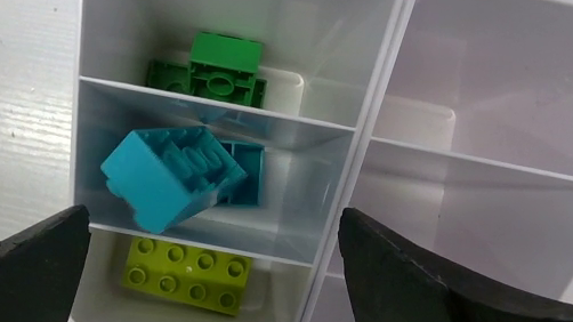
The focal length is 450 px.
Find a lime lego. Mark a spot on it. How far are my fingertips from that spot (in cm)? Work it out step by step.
Where the fingertips would meet: at (212, 219), depth ~ 14.9 cm
Lime lego: at (187, 276), depth ~ 23.5 cm
Forward = object depth - fingertip depth = 23.5 - 14.9 = 8.6 cm
Right of the fingertips ~ -1.6 cm
Down from the fingertips ~ 4.1 cm
Straight-line distance = sqrt(forward**2 + right**2 + down**2) = sqrt(8.6**2 + (-1.6)**2 + 4.1**2) = 9.7 cm
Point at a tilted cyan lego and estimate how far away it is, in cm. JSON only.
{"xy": [179, 178], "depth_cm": 15.5}
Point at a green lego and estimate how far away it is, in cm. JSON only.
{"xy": [217, 67], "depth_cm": 20.9}
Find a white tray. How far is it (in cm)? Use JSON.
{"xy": [96, 29], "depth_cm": 15.1}
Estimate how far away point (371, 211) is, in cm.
26.1
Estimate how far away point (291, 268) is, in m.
0.21
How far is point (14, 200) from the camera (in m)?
0.26
